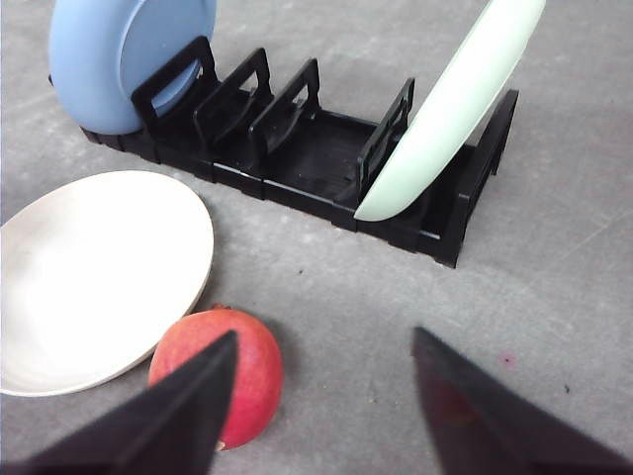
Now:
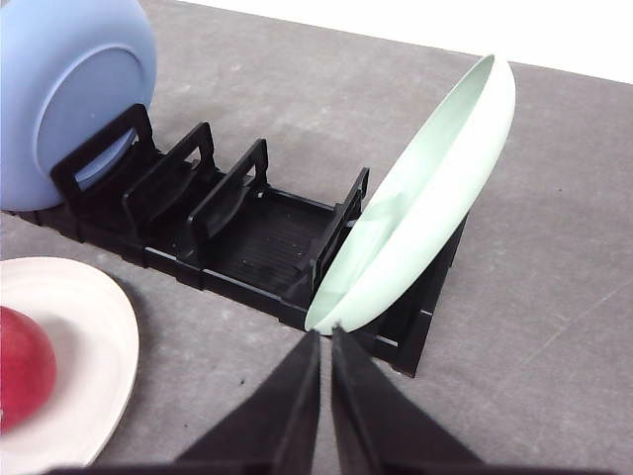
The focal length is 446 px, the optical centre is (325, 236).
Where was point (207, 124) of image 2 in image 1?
[263, 49]
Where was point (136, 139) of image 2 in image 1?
[201, 71]
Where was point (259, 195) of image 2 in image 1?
[312, 117]
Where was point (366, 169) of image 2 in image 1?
[411, 79]
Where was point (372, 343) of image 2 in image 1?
[416, 238]
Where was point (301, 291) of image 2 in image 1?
[350, 194]
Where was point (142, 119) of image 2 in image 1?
[205, 50]
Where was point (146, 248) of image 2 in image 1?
[214, 164]
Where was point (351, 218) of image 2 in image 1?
[398, 130]
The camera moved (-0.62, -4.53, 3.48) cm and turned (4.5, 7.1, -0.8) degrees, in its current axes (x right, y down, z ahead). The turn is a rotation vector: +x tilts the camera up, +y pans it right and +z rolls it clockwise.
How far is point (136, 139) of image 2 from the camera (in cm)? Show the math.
Match in image 1: (201, 71)
Lens distortion: small
Corrected for the turn = (201, 71) rotated by (-4.5, -7.1, 0.8) degrees = (145, 102)
Shift in y = 102 - 139 = -37 px
Pixels from centre = 102 - 236 = -134 px
Depth = (focal length * move down - pixels from centre * move ahead) / shift = (446 * (-4.53) - (-134) * 3.48) / (-37) = (-2020.38 - (-466.32)) / (-37) = -1554.06 / (-37) = 42.0 cm
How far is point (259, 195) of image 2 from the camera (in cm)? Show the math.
Match in image 1: (312, 117)
Lens distortion: small
Corrected for the turn = (312, 117) rotated by (-4.5, -7.1, 0.8) degrees = (258, 152)
Shift in y = 152 - 195 = -43 px
Pixels from centre = 152 - 236 = -84 px
Depth = (focal length * move down - pixels from centre * move ahead) / shift = (446 * (-4.53) - (-84) * 3.48) / (-43) = (-2020.38 - (-292.32)) / (-43) = -1728.06 / (-43) = 40.2 cm
